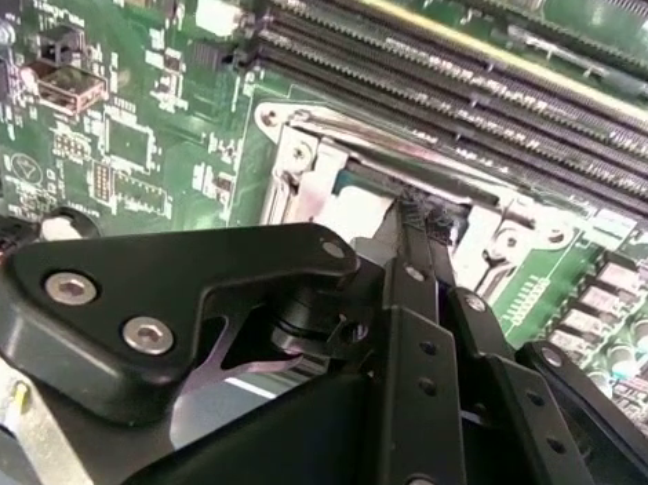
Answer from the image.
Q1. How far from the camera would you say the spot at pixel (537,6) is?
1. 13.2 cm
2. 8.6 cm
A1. 1

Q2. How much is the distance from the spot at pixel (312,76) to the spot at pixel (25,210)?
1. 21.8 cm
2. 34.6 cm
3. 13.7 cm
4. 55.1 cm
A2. 3

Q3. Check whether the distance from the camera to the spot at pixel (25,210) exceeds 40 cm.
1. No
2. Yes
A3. 1

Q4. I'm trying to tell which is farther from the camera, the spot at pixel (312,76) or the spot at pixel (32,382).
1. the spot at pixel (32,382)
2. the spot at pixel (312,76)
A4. 2

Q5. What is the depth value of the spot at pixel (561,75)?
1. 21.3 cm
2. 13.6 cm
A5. 2

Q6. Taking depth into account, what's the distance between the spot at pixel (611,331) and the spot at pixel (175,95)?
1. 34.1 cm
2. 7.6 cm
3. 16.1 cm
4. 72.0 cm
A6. 3

